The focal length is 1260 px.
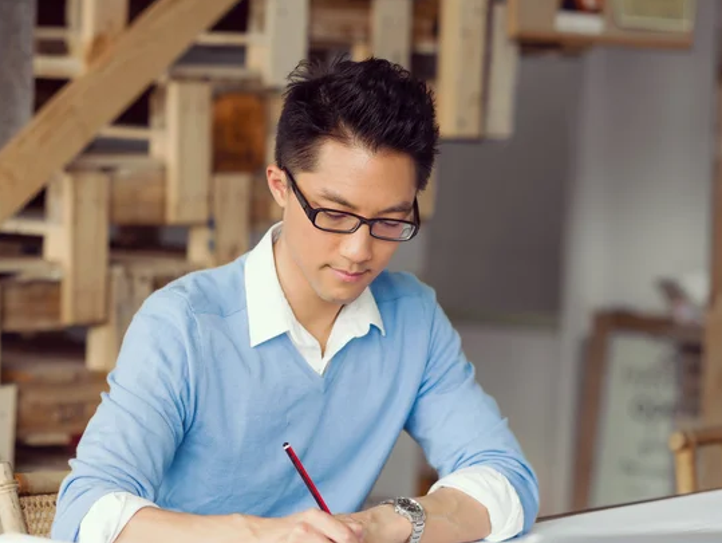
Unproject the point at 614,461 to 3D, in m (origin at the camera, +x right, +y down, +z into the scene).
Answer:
(1.12, 0.84, 5.57)

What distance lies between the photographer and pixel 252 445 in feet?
5.96

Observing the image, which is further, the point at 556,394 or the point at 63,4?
the point at 556,394

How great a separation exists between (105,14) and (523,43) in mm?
1285

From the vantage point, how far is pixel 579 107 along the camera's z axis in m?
5.91

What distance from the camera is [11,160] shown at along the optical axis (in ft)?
9.72

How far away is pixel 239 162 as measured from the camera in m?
3.32

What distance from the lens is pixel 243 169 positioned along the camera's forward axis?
131 inches

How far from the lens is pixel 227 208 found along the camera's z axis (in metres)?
3.29

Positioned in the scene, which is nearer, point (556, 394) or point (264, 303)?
point (264, 303)

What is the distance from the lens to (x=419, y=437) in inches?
78.7

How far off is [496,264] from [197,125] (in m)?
4.49

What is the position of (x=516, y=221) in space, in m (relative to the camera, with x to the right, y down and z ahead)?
(0.93, -0.30, 7.49)

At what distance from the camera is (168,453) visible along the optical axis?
5.55ft

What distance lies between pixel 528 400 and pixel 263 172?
299 cm

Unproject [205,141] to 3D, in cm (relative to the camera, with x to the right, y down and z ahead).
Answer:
(-40, -33, 324)

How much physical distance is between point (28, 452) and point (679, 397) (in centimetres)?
306

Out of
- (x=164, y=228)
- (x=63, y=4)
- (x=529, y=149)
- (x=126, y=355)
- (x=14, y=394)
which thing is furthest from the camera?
(x=529, y=149)

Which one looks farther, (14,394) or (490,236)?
(490,236)

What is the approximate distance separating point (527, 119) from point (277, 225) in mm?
5386

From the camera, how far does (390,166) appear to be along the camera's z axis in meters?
1.73

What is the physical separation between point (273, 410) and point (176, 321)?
0.20 meters

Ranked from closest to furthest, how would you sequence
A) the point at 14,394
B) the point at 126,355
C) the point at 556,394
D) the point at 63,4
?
the point at 126,355
the point at 14,394
the point at 63,4
the point at 556,394
